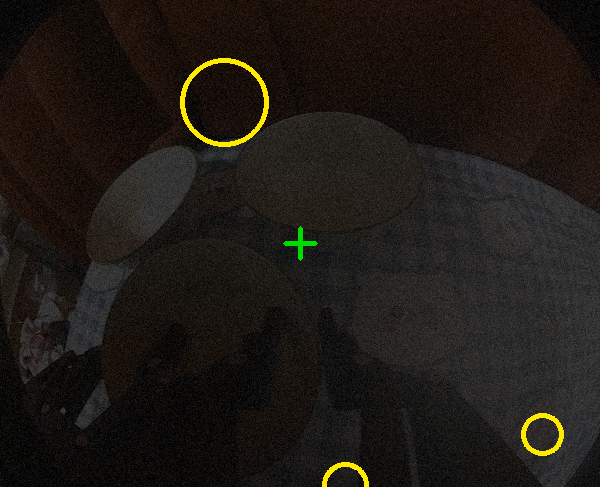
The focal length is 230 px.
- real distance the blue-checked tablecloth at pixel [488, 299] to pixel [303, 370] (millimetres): 170
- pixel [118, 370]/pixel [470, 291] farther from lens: pixel [470, 291]
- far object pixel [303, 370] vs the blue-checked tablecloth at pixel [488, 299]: blue-checked tablecloth at pixel [488, 299]
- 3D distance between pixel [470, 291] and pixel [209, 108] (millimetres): 332
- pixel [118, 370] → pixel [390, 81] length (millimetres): 331
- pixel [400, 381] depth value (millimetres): 68
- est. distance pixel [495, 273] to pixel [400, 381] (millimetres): 174
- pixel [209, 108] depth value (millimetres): 220
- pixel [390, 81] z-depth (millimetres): 175
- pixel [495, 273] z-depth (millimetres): 156
